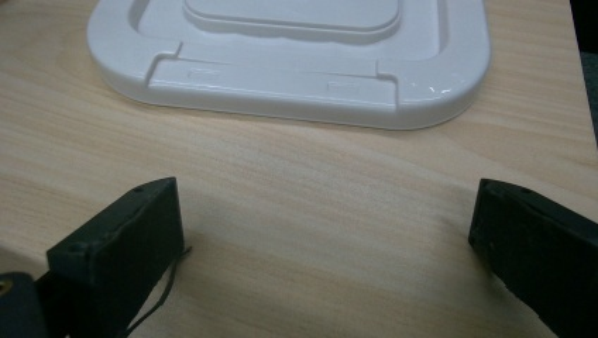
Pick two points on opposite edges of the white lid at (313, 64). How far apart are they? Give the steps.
True size ~ 14.8 cm
Endpoints: (99, 64), (487, 64)
Size in pixels = 487 - 99 = 388 px
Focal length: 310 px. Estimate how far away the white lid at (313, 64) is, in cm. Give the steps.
Depth = focal length * true size / size in pixels = 310 * 14.8 / 388 = 11.8 cm
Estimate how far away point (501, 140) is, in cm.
11.5
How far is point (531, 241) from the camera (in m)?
0.07
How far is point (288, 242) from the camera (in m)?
0.10
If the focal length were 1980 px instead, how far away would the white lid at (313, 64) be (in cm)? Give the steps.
Depth = focal length * true size / size in pixels = 1980 * 14.8 / 388 = 75.5 cm
